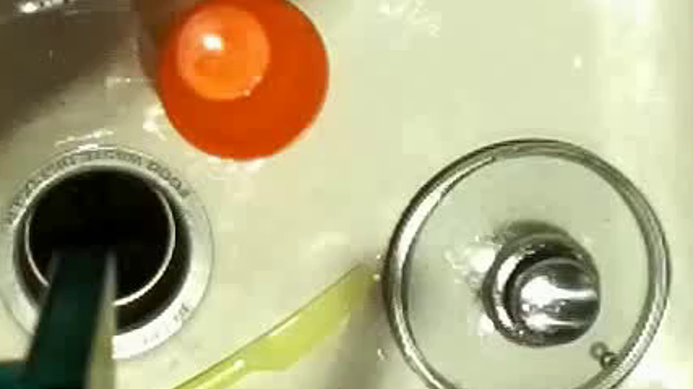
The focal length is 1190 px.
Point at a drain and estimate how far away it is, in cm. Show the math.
Location: (104, 201)
Edge pixels: (3, 214), (206, 281)
Size in the image = sqrt((206 - 3)^2 + (281 - 214)^2) = 214 px
Actual size: about 11.1 cm
Distance = focal length * actual size / size in the image = 1190 * 11.1 / 214 = 61.7 cm
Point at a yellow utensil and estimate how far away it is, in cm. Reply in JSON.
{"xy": [305, 326], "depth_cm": 63.3}
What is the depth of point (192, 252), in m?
0.62
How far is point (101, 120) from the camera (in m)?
0.60
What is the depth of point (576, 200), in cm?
62.9
